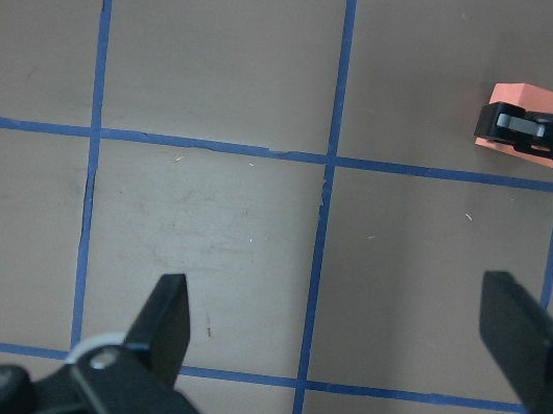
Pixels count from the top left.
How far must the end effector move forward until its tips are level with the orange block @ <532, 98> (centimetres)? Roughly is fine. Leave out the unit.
29

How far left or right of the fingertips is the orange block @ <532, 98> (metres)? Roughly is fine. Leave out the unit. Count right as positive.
+0.19

